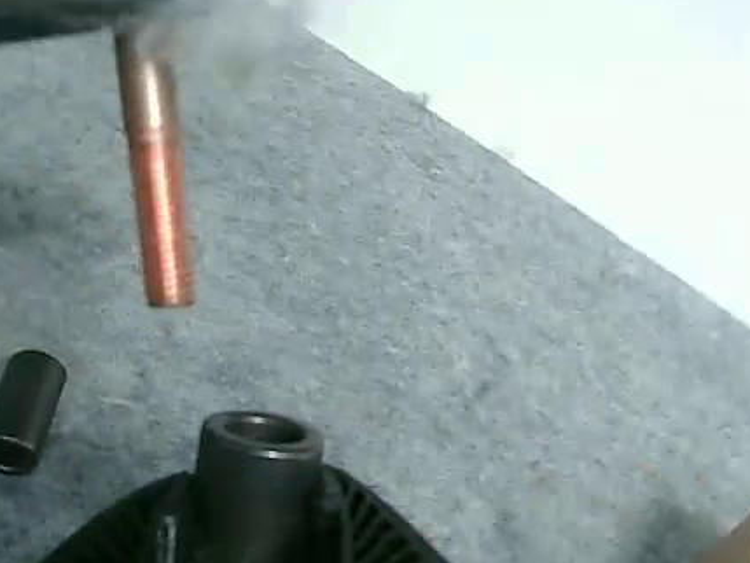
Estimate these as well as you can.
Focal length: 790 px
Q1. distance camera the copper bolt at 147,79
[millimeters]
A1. Its depth is about 118 mm.

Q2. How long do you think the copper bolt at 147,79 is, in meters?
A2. close to 0.038 m

